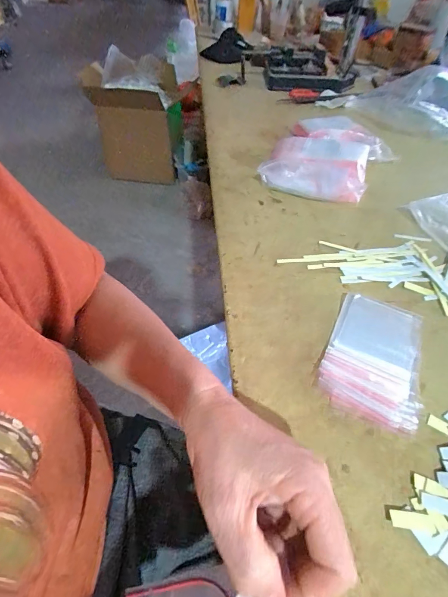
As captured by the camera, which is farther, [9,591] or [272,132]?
[272,132]

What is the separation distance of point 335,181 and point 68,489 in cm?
50.5

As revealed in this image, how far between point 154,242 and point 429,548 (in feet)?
5.007

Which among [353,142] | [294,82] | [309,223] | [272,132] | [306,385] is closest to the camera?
[306,385]

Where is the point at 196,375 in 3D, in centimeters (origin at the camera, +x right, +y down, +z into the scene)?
(-1.9, 5.4, 23.4)

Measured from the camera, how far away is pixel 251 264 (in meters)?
0.416

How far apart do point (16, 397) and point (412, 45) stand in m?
1.300

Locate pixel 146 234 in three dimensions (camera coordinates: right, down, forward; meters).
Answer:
(-0.378, -0.311, 1.631)

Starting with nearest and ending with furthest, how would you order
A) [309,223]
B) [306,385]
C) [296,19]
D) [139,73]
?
[306,385] < [309,223] < [296,19] < [139,73]

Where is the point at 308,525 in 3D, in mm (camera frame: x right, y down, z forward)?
(43, 115, 169)

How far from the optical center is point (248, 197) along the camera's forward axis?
1.719ft

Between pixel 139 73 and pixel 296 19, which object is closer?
pixel 296 19

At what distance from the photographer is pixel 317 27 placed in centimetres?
116.4

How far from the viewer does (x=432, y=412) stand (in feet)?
0.937

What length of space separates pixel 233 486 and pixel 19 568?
6.05 inches

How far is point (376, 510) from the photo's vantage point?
0.775 ft

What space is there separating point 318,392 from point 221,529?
0.527 feet

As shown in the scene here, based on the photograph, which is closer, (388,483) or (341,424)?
(388,483)

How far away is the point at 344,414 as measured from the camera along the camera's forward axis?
11.14 inches

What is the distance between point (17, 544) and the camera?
207mm

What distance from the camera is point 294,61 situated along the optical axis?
0.821 metres

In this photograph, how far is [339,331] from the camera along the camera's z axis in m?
0.336

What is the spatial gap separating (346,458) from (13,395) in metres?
0.244
